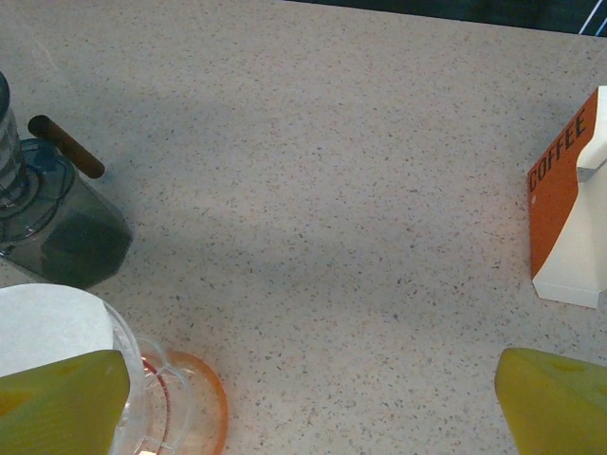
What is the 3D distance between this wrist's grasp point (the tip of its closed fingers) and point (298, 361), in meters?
0.22

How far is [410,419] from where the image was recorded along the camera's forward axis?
0.897 ft

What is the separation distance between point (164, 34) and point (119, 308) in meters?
0.39

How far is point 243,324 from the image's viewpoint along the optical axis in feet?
1.03

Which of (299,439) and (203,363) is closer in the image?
(299,439)

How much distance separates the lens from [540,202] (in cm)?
32.1

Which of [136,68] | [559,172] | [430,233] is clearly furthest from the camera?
[136,68]

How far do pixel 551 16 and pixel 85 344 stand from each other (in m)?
0.59

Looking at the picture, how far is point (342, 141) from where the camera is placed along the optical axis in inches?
15.78

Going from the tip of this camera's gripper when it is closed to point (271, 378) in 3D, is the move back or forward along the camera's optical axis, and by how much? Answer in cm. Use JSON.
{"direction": "forward", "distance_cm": 20.0}

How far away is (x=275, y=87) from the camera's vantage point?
44.6cm

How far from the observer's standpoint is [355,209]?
36.1 centimetres

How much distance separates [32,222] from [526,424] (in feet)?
0.99

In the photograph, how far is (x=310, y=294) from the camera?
0.32 meters

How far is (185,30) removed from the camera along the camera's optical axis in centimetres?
51.0

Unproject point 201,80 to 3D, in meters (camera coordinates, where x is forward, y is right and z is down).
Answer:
(0.460, -0.129, -0.188)

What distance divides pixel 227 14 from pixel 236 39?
0.06 metres

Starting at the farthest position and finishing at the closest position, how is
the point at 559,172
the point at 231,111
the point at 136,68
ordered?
1. the point at 136,68
2. the point at 231,111
3. the point at 559,172

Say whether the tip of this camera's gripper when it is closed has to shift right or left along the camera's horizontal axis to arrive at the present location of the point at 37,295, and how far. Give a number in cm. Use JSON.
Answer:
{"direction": "left", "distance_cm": 11.3}

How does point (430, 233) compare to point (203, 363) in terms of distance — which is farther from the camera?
point (430, 233)

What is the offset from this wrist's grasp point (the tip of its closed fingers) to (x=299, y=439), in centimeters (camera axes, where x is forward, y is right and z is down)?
(17.9, -0.6, 11.9)

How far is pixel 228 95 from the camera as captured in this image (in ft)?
1.46

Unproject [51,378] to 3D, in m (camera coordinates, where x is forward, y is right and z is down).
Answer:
(0.075, -0.052, 0.030)

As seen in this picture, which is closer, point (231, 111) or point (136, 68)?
point (231, 111)

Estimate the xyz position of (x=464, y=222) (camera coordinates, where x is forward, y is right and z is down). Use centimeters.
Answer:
(34.7, 14.9, -0.8)

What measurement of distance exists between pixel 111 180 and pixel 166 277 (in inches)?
5.41

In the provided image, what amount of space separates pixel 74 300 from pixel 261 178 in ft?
0.82
